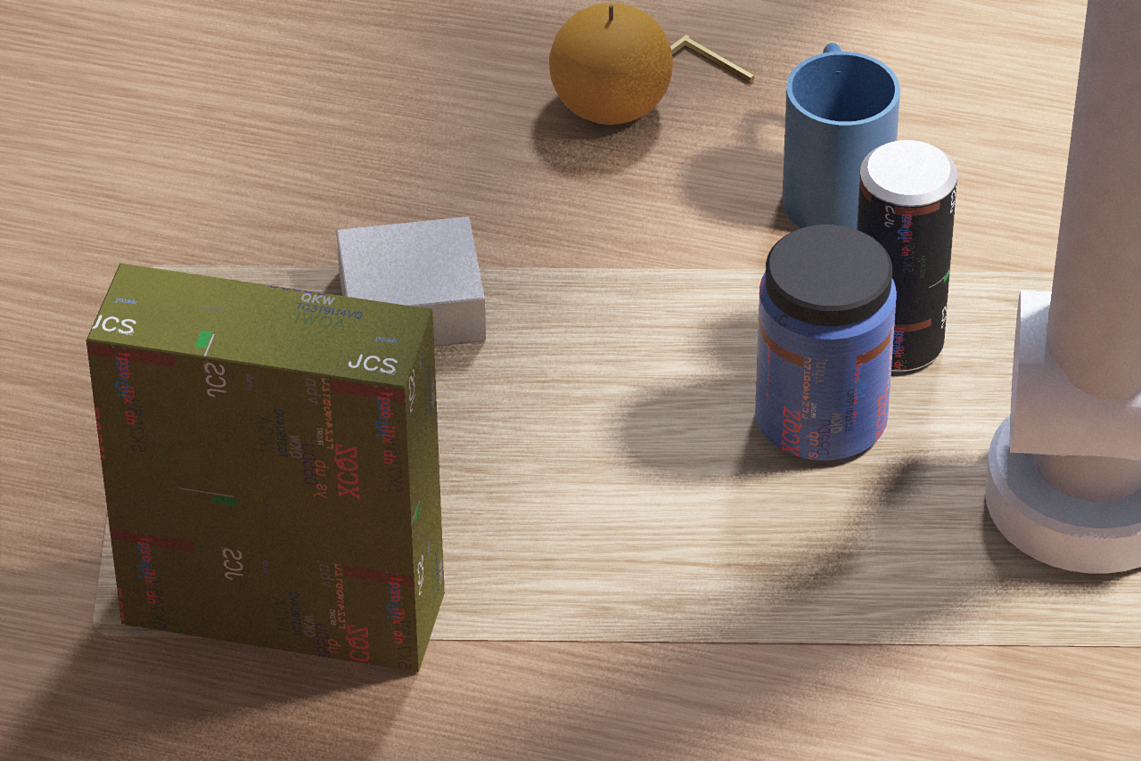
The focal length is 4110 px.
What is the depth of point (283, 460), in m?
2.068
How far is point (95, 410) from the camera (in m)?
2.072
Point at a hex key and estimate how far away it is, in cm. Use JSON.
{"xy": [711, 57], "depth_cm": 251.1}
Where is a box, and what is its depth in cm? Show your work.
Position in the image: (270, 464)
Edge pixels: (99, 442), (439, 492)
Size in pixels = √((439 - 99)² + (492 - 442)²) = 344 px
True size ≈ 17.8 cm
Depth = focal length · true size / size in pixels = 4110 · 17.8 / 344 = 212.7 cm
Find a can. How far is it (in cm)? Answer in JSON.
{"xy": [912, 240], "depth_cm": 224.3}
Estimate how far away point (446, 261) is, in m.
2.337
